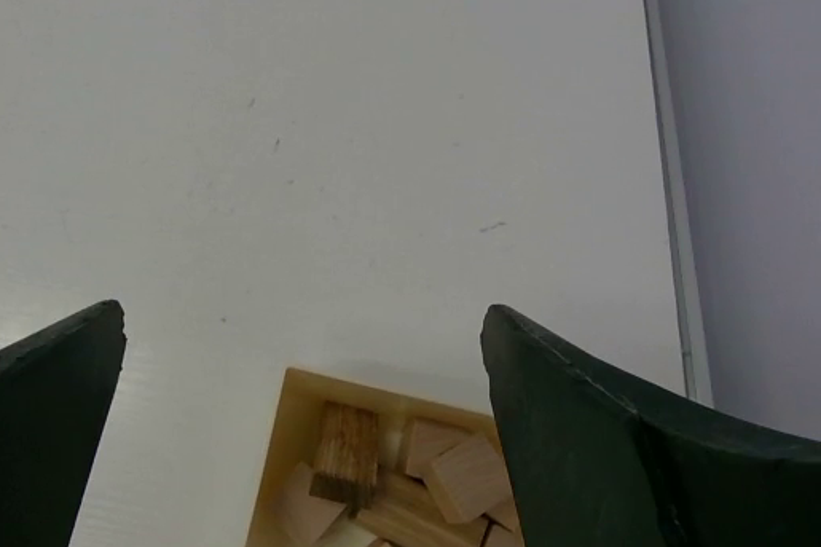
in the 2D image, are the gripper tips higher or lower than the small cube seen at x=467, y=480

The gripper tips are higher in the 2D image.

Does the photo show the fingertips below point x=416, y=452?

No.

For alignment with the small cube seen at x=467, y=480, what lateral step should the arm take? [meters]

Probably 0.070 m right.

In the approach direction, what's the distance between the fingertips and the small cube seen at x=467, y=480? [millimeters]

16 mm more.

